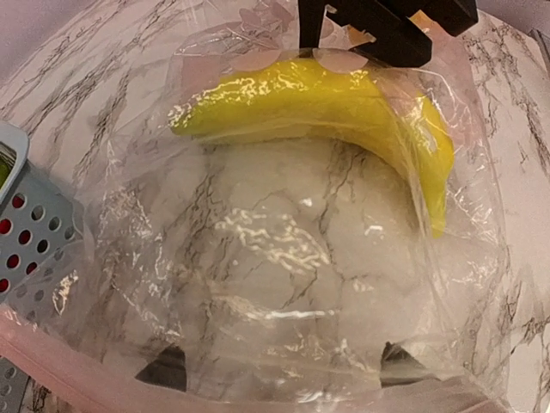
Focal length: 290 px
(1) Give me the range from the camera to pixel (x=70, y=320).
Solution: 14.4cm
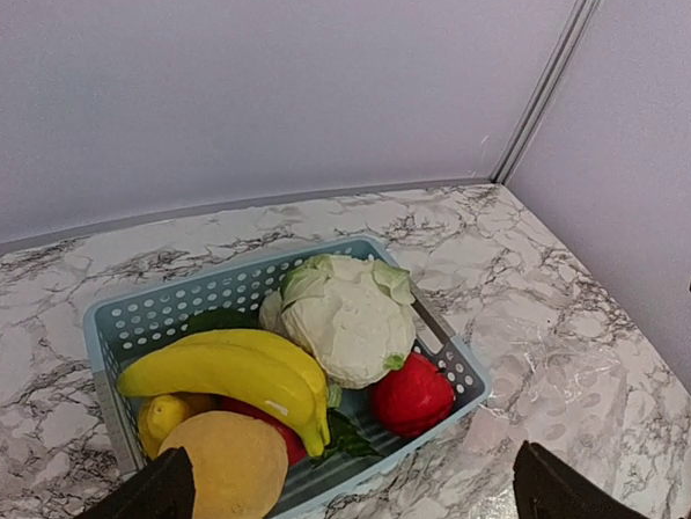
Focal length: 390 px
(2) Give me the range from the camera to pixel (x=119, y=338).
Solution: 30.8cm
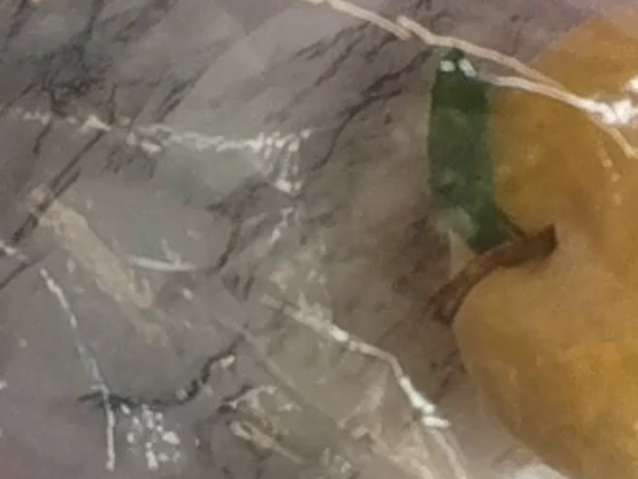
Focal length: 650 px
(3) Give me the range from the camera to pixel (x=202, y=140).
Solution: 11.5cm
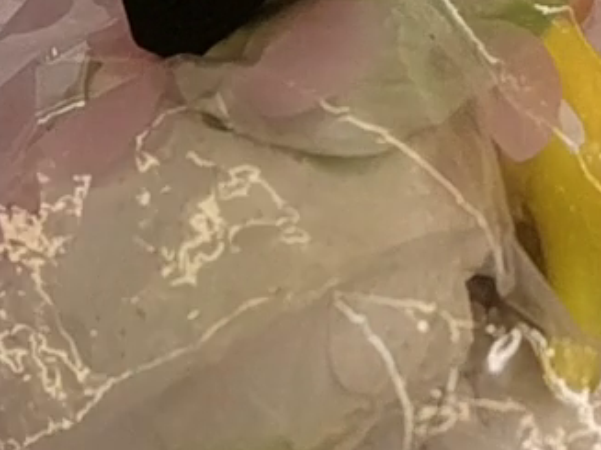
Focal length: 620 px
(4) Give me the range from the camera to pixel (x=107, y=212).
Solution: 13.8cm
